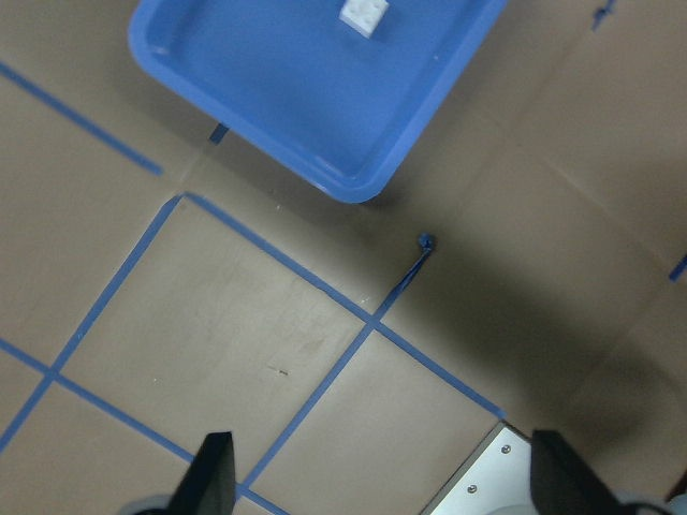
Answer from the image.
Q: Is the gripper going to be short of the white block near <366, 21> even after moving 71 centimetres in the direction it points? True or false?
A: False.
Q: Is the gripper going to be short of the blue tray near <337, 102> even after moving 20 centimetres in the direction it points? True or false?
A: True.
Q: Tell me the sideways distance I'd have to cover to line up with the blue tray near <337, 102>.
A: Left: 0.9 inches.
